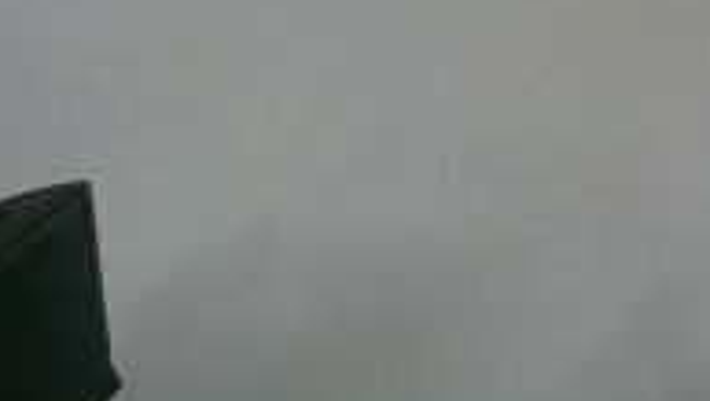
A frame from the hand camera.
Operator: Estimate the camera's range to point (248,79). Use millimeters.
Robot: 197 millimeters.
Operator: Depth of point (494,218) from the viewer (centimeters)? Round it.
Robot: 17 centimeters.
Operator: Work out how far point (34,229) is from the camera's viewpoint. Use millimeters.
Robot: 80 millimeters.
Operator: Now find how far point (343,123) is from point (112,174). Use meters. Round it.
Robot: 0.05 meters.
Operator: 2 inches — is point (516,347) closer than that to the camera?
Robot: No.
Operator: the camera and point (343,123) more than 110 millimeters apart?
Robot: Yes.
